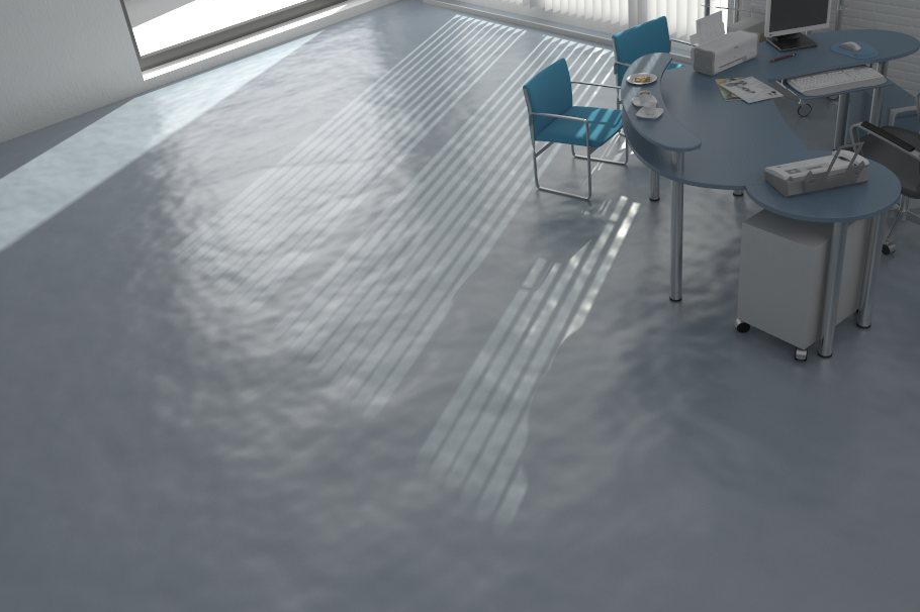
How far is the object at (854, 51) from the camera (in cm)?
509.3
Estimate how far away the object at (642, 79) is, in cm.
480.0
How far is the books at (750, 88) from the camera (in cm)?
482.9
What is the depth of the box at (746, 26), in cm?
641.5
